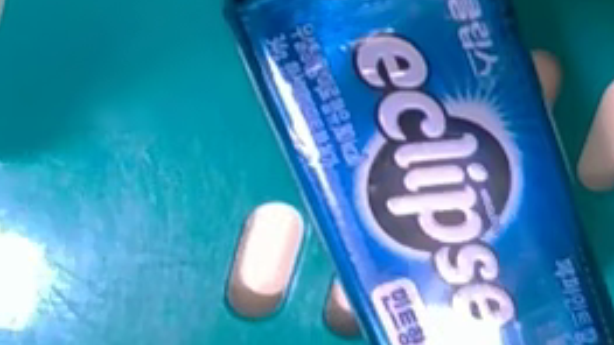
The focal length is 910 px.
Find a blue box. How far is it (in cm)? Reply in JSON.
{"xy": [388, 59], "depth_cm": 13.0}
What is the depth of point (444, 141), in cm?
13.3
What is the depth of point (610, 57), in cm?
15.7
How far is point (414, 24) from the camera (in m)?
0.129
